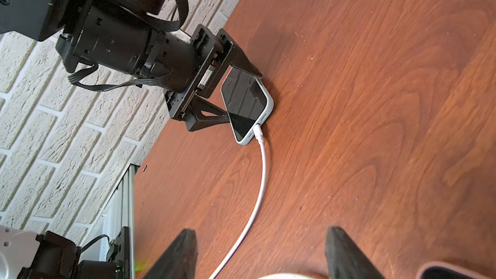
In which lateral direction, left or right, does the phone at 248,104 sit relative to the gripper?

left

